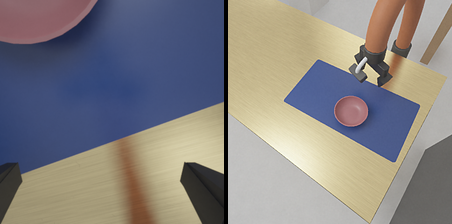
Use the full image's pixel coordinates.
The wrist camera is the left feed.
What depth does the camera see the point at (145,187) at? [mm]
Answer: 206 millimetres
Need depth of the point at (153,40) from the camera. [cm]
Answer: 13 centimetres
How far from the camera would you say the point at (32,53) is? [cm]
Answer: 13 centimetres
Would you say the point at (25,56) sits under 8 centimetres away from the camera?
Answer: no
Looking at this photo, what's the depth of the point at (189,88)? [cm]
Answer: 15 centimetres
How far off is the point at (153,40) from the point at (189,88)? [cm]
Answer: 6 centimetres
